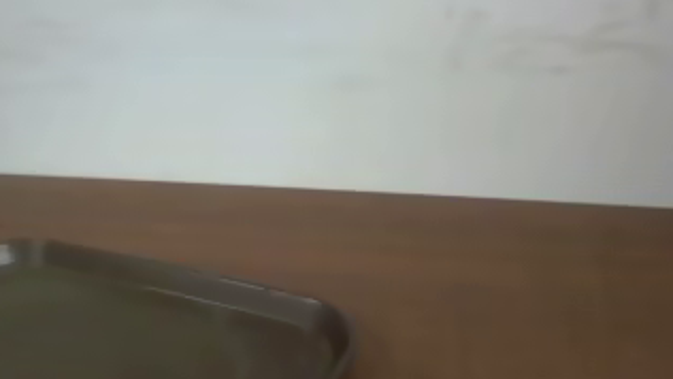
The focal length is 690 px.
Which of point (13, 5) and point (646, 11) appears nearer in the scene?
point (646, 11)

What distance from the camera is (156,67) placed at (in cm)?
62.5

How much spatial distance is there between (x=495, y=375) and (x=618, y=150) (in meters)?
0.289

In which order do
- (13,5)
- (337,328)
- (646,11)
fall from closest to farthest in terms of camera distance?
(337,328) → (646,11) → (13,5)

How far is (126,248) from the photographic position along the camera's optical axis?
53.2cm

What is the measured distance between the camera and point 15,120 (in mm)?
660

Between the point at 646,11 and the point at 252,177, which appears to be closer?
the point at 646,11

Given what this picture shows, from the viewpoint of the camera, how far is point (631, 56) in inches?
22.64

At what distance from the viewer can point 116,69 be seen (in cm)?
63.0

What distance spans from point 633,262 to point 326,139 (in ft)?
0.888

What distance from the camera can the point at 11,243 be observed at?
1.669ft

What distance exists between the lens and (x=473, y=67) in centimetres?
59.4

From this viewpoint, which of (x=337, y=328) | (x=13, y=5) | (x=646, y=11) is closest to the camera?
(x=337, y=328)

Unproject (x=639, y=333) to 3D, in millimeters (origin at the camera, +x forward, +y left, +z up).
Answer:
(437, -188, -90)

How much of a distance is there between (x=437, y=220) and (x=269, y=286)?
19.1cm

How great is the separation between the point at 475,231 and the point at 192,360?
10.63 inches

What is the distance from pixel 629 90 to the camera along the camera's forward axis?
58.5 cm

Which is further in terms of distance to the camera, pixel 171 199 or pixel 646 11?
pixel 171 199

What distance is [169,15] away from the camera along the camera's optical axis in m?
0.607

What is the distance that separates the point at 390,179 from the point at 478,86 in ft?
0.362

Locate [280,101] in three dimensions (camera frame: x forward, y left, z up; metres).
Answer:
(0.624, 0.051, 0.077)

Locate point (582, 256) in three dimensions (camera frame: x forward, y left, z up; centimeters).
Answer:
(52.9, -18.3, -5.1)

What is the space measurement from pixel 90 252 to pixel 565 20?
1.335 ft
